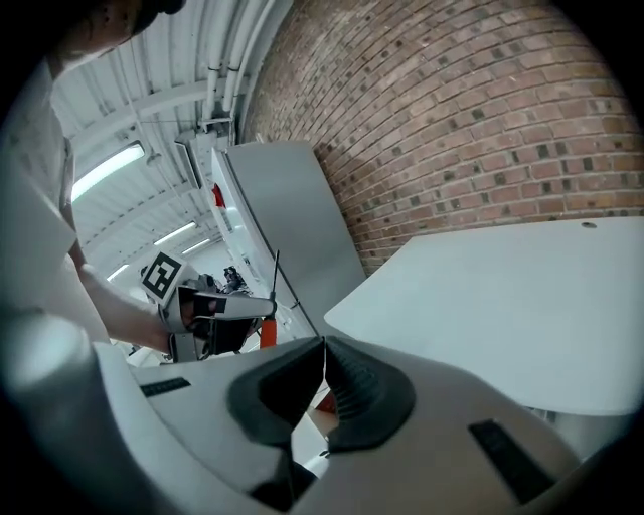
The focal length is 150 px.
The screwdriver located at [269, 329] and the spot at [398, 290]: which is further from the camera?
spot at [398, 290]
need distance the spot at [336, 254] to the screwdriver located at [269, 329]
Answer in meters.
0.721
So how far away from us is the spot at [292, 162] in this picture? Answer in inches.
29.3
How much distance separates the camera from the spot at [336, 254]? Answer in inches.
34.9
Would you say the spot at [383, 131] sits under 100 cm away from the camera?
Yes.
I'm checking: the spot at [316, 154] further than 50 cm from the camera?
Yes.
